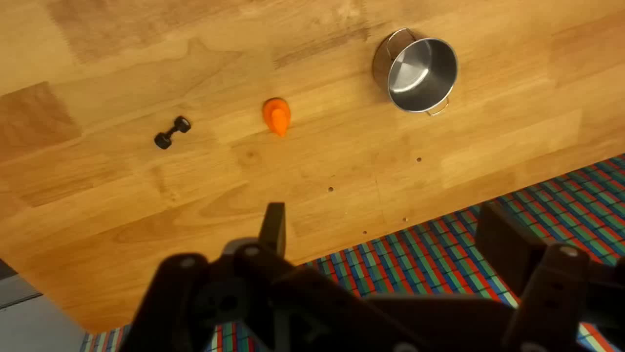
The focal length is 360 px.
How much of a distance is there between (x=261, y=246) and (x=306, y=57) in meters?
0.408

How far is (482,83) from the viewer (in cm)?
55.5

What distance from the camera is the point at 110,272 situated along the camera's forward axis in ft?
2.035

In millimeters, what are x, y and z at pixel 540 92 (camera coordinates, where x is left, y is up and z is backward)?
(-370, 138, -585)

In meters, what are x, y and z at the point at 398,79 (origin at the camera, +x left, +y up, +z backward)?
(-0.122, 0.140, -0.515)

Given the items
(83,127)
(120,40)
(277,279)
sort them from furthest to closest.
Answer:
(83,127), (120,40), (277,279)

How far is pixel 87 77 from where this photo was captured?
0.444 m

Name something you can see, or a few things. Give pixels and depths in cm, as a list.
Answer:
- duck [276,116]: 47.1 cm

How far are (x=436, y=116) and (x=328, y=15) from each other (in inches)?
9.28

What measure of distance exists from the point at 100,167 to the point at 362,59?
1.314 ft

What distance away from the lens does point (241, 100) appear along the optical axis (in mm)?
497

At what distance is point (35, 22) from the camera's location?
1.321 ft

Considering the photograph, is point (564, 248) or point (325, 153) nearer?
point (564, 248)

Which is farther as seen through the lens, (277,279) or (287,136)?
(287,136)

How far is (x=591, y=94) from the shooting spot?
0.607 metres

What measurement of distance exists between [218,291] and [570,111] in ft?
2.329

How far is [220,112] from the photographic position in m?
0.501

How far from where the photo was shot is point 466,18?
0.495 metres
